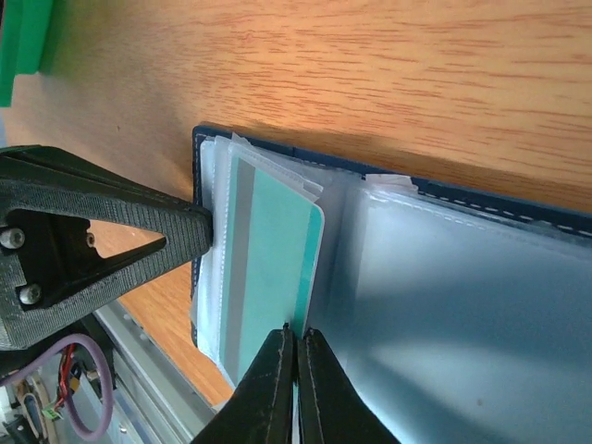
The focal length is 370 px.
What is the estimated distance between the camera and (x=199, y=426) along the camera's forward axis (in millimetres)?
216

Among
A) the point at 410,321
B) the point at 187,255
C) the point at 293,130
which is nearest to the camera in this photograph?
the point at 410,321

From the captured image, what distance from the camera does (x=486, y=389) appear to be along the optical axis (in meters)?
0.075

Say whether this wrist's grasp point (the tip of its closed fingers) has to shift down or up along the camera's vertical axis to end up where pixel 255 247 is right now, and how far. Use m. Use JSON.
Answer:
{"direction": "up", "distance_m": 0.025}

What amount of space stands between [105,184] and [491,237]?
0.121m

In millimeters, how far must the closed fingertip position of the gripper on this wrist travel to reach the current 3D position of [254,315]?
27

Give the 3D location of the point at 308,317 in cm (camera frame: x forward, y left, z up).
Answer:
(9.9, -0.4, -2.7)

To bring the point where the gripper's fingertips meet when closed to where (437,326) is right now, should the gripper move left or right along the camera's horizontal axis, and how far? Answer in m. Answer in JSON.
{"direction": "right", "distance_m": 0.032}

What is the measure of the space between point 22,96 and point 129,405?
1.017 ft

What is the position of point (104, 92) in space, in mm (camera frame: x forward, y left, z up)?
(209, 110, 74)

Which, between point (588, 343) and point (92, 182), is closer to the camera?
point (588, 343)

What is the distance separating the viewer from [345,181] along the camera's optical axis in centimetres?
9.4

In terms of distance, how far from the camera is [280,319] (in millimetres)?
107

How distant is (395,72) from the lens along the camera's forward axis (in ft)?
0.277

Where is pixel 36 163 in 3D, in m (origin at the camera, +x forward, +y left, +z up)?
(0.135, 0.096, 0.021)

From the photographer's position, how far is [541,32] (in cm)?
6.4

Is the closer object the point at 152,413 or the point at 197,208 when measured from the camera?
the point at 197,208

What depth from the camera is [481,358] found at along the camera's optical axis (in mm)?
75

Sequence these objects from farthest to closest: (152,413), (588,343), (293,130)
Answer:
1. (152,413)
2. (293,130)
3. (588,343)

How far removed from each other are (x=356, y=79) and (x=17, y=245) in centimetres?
11.8

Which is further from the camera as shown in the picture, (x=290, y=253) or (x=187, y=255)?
(x=187, y=255)

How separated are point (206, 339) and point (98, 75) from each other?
16.5 centimetres

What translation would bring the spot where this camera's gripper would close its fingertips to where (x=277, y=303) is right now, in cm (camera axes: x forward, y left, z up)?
(1.3, 0.5, 0.9)

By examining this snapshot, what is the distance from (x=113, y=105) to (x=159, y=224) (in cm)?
11.3

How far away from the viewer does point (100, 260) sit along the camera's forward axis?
0.514 feet

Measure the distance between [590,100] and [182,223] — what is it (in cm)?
11.6

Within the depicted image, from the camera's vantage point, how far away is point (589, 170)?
0.207ft
